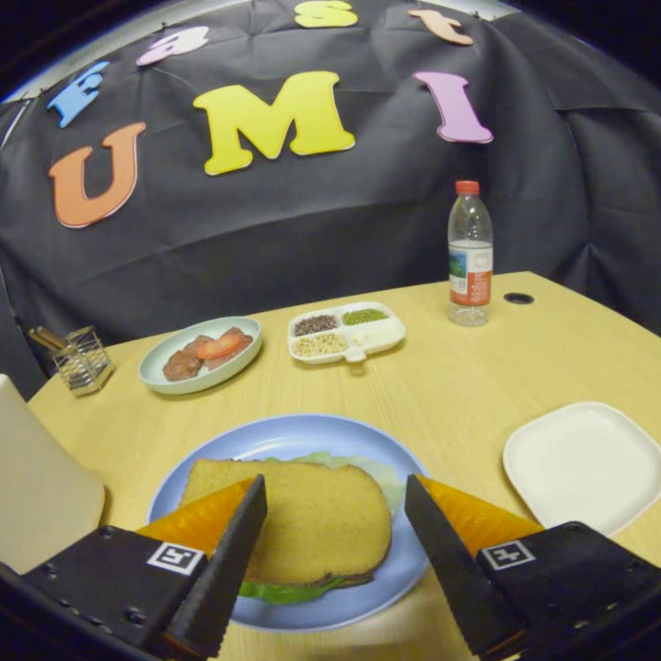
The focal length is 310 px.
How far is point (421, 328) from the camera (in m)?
0.448
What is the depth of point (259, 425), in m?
0.250
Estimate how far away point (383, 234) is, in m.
0.683
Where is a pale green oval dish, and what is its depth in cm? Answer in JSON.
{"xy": [154, 366], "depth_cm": 42.0}
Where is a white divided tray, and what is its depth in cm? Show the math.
Pixel: (382, 335)
Endpoints: (288, 344), (403, 325)
Span in the image = sqrt((403 - 288)**2 + (344 - 325)**2) = 117 px
Real span ~ 16.7 cm
Depth = focal length * real span / span in the image = 310 * 16.7 / 117 = 44.2 cm
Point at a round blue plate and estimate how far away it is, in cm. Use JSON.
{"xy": [259, 447], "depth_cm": 24.5}
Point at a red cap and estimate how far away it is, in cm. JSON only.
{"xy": [468, 189], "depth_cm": 32.2}
